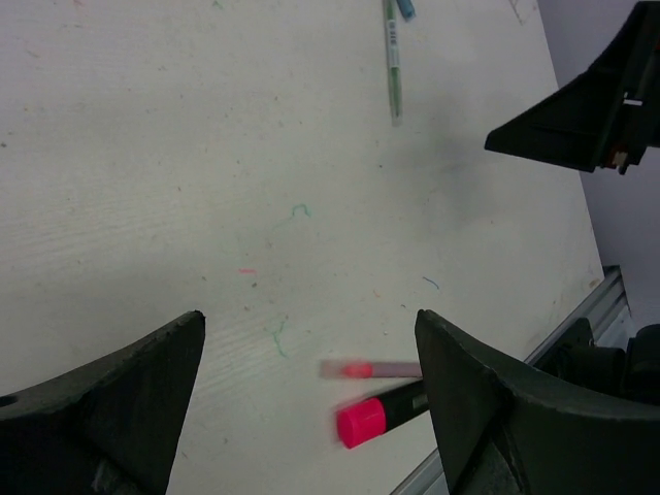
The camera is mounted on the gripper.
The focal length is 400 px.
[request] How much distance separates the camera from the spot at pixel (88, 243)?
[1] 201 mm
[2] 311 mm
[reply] 1
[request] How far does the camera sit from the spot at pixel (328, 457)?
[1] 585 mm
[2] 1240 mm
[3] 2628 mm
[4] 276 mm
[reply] 4
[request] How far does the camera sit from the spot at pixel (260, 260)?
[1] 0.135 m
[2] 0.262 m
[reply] 2
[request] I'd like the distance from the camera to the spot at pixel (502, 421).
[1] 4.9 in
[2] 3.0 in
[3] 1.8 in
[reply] 2
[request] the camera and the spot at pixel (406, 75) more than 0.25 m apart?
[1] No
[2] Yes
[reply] 2
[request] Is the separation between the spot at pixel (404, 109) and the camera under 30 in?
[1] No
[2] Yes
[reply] 2
